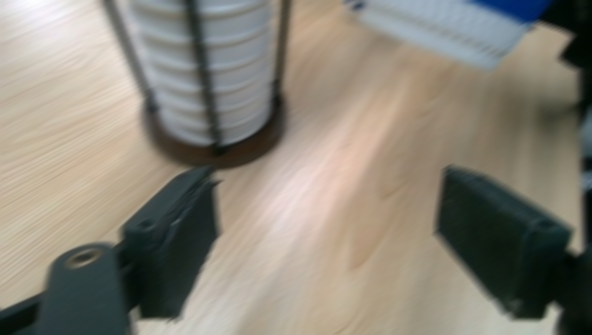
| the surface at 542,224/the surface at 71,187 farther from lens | surface at 71,187 |
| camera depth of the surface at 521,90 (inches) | 12 |
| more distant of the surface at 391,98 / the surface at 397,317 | surface at 391,98 |
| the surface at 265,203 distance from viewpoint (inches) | 8 |
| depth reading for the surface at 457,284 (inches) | 7 |
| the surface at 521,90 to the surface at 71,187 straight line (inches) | 16 |
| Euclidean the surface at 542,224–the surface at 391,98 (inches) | 9 |
